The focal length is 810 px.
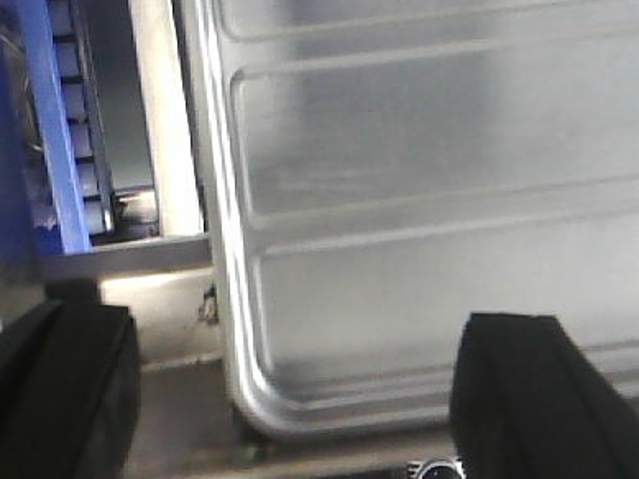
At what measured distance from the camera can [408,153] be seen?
18.3cm

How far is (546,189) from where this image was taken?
0.616 ft

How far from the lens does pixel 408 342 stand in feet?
0.626

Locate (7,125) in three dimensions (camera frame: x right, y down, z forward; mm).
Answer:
(-67, -25, 172)

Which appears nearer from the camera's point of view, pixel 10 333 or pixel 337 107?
pixel 10 333

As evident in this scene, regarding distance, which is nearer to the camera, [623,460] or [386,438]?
[623,460]

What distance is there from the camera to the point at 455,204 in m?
0.186

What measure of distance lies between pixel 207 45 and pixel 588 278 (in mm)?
102

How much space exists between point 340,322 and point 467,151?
0.159 ft

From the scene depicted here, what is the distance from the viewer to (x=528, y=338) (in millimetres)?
109

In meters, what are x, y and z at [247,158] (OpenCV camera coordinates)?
(-0.016, -0.018, 0.177)

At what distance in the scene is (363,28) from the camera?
17.5 cm

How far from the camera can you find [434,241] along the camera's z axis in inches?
7.37

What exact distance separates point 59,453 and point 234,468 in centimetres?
9.1

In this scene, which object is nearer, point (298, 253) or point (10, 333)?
point (10, 333)

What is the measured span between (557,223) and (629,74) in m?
0.037

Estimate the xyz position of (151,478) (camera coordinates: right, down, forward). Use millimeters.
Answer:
(-34, 48, 167)

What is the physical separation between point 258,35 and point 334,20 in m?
0.017

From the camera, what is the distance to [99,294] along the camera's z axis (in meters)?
0.191

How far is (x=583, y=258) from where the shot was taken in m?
0.192

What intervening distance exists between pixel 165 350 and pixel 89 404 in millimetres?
104
